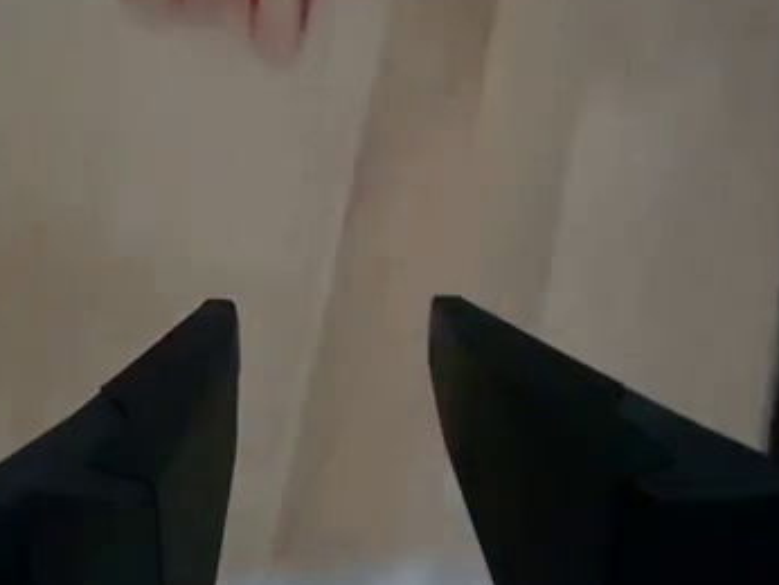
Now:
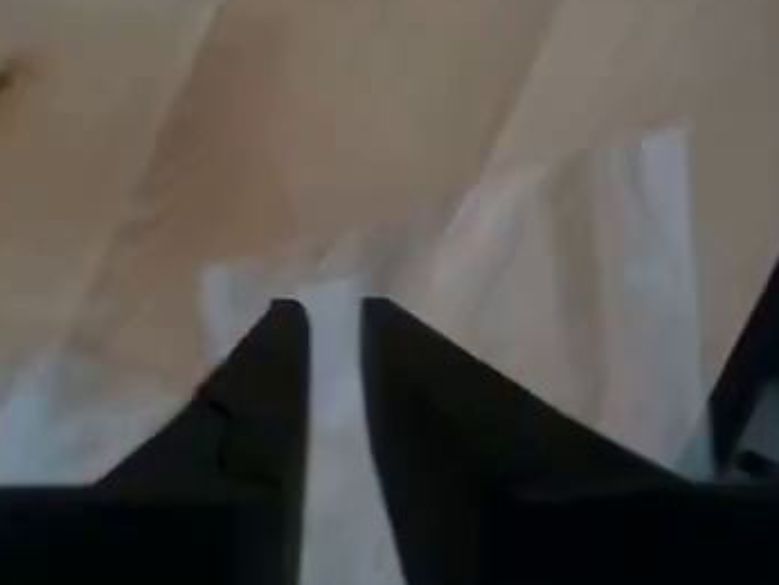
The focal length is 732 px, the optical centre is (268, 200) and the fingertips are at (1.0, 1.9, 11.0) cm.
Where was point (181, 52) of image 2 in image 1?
[312, 314]
